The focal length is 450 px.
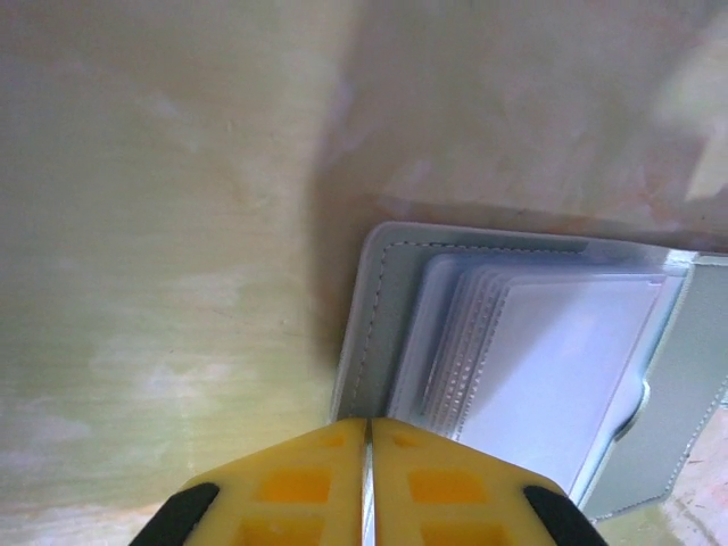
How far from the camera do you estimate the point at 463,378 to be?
8.9cm

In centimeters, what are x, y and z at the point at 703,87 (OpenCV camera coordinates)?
(8.2, -4.5, 10.7)

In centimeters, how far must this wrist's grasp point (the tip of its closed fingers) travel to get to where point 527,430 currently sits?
3.9

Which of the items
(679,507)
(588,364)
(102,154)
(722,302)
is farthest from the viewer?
(679,507)

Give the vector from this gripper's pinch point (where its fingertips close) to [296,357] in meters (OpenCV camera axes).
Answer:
(-0.014, -0.013, -0.009)

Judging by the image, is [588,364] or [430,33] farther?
[588,364]

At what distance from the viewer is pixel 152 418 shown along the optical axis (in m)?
0.08

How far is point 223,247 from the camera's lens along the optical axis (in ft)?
0.24

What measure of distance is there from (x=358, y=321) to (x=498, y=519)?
41 millimetres

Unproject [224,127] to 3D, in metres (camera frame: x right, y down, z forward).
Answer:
(-0.020, -0.021, 0.065)

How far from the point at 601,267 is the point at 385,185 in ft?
0.17

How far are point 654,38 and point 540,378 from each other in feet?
0.25

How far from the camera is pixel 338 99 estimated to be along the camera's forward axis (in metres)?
0.07

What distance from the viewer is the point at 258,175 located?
0.230 ft

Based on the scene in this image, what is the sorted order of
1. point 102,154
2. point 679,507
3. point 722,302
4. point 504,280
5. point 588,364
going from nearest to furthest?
point 102,154 → point 504,280 → point 588,364 → point 722,302 → point 679,507

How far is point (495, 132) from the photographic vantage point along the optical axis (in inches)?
3.39

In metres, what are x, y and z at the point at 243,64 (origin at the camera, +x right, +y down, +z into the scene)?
(-0.017, -0.030, 0.063)

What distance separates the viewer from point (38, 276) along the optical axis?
62 mm

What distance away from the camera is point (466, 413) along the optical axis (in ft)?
0.30

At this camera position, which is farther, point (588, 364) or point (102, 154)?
point (588, 364)

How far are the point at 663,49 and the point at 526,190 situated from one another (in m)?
0.04

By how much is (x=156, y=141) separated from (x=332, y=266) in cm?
3.5

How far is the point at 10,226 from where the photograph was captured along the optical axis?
0.193 feet

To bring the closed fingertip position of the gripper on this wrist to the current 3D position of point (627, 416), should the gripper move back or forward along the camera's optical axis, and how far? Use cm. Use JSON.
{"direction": "forward", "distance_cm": 4.3}

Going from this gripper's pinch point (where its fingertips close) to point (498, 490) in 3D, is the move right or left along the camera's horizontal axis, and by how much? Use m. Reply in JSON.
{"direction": "right", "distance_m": 0.018}

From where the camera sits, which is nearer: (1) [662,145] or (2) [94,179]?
(2) [94,179]
